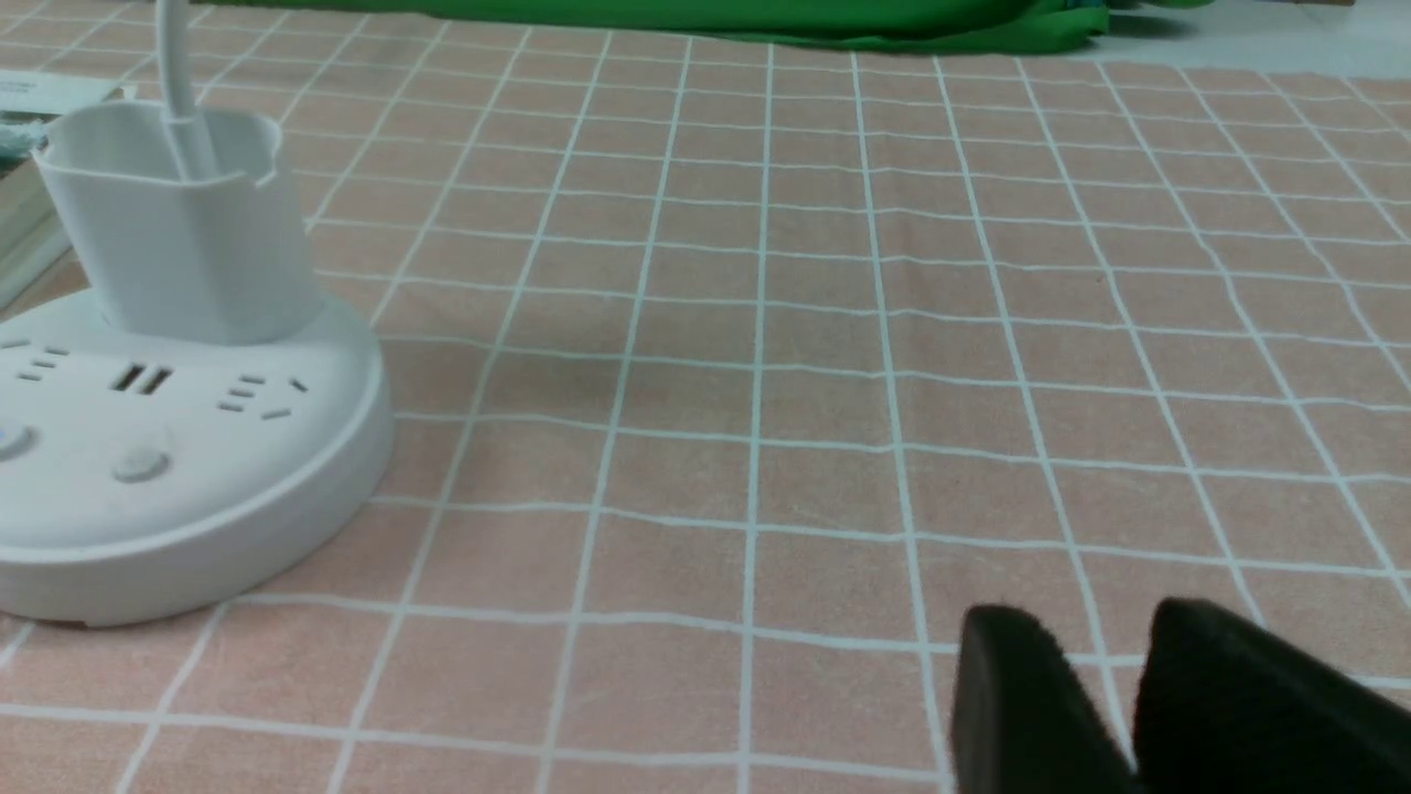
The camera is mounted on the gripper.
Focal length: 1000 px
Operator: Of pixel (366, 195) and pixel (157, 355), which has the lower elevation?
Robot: The one that's lower is pixel (366, 195).
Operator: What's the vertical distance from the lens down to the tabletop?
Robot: The camera is 227 millimetres above the tabletop.
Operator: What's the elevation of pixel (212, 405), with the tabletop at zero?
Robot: Measured up from the tabletop, pixel (212, 405) is at 32 millimetres.
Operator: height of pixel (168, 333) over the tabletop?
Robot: Measured up from the tabletop, pixel (168, 333) is at 33 millimetres.
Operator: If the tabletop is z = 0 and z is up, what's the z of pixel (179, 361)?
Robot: Measured up from the tabletop, pixel (179, 361) is at 32 millimetres.
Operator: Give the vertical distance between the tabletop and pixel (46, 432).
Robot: Measured up from the tabletop, pixel (46, 432) is at 32 millimetres.
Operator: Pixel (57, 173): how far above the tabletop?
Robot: Relative to the tabletop, the height of pixel (57, 173) is 86 millimetres.
